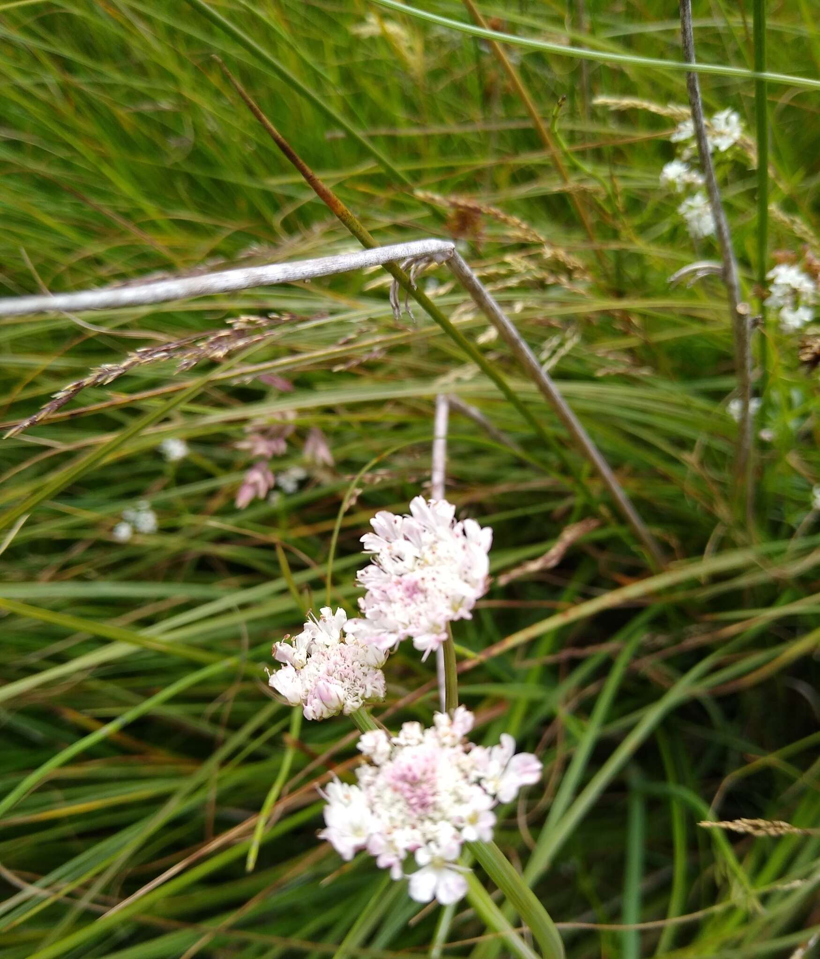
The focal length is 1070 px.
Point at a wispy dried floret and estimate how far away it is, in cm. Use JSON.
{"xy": [161, 354], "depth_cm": 15.0}
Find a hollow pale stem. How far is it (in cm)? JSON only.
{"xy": [451, 674], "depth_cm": 12.3}
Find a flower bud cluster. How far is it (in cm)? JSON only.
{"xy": [425, 800], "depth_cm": 11.4}
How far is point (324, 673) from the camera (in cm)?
12.4
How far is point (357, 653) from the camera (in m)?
0.124
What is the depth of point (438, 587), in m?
0.120
